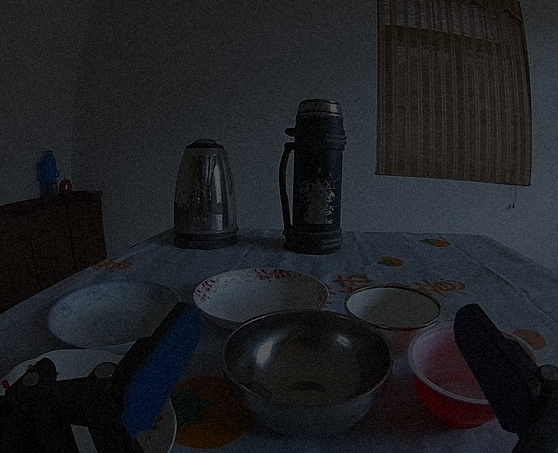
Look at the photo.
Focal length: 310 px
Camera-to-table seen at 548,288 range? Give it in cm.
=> 38.0 cm
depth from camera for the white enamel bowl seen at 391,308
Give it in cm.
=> 34.1 cm
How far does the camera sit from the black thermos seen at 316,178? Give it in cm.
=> 61.9 cm
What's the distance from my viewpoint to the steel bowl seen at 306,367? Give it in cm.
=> 24.7 cm
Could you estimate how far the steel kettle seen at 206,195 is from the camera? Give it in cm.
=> 67.9 cm
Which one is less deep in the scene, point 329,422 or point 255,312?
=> Point 329,422
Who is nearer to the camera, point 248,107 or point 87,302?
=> Point 87,302
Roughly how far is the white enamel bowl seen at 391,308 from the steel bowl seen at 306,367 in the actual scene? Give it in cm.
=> 14.8 cm
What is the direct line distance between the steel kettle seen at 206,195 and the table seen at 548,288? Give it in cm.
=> 72.6 cm
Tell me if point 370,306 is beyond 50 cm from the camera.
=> Nope
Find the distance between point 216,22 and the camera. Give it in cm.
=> 181.3 cm
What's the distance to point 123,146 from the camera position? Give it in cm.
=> 213.5 cm
